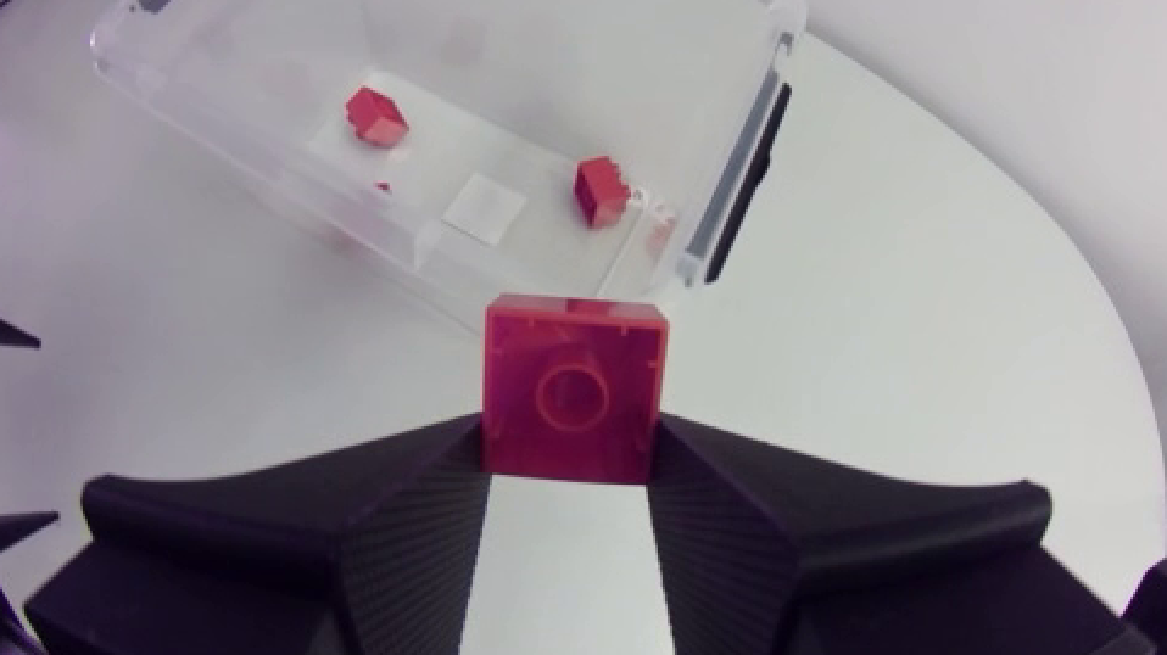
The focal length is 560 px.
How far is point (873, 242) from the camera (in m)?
0.372
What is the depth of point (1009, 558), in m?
0.037
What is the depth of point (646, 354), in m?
0.091
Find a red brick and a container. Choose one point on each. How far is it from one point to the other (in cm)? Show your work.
Red brick: pixel (576, 385), depth ≈ 9.3 cm
Container: pixel (756, 101), depth ≈ 19.7 cm
Difference in the image plane ≈ 11.1 cm
Depth difference = 19.7 - 9.3 = 10.4 cm
Total distance = √(difference in the image plane² + depth difference²) = √(11.1² + 10.4²) = 15.2 cm
